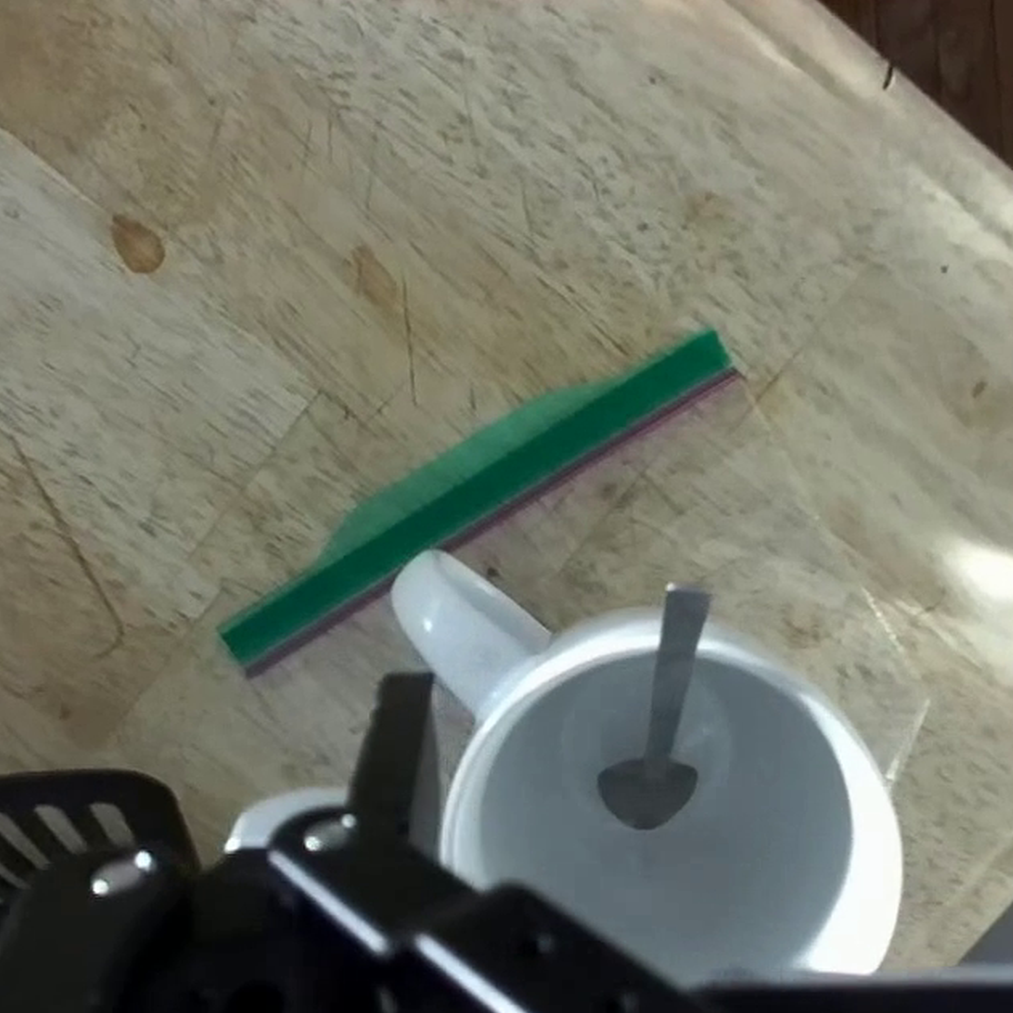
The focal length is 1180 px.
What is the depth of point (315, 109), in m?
0.327
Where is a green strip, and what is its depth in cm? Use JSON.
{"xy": [512, 458], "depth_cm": 33.5}
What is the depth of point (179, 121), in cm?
32.9
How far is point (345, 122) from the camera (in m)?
0.327
